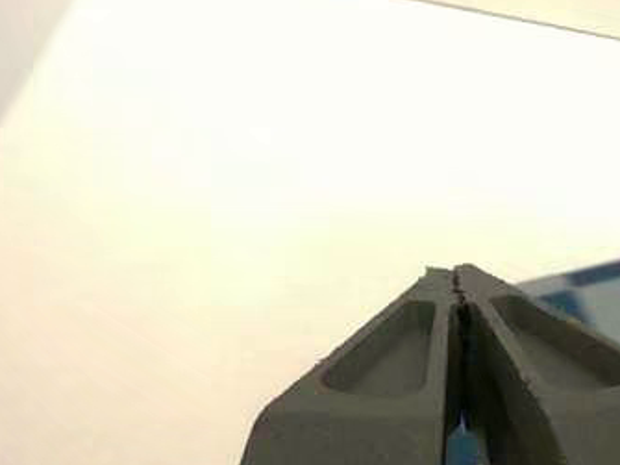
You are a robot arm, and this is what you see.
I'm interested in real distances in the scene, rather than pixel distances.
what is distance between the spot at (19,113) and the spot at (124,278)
15.4 centimetres

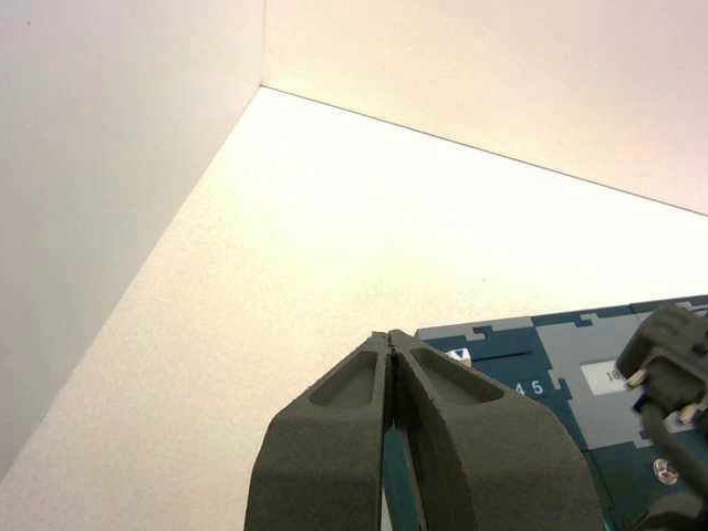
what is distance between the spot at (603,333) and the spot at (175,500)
36.5 centimetres

